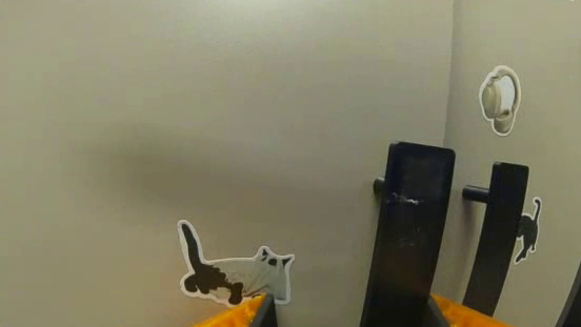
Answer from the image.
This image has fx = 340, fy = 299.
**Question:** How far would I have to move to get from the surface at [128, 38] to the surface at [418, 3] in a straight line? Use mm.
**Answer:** 134 mm

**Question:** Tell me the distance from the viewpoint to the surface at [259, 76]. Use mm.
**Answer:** 127 mm

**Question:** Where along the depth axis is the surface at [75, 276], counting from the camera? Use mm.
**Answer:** 115 mm

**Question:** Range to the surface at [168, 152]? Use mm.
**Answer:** 122 mm

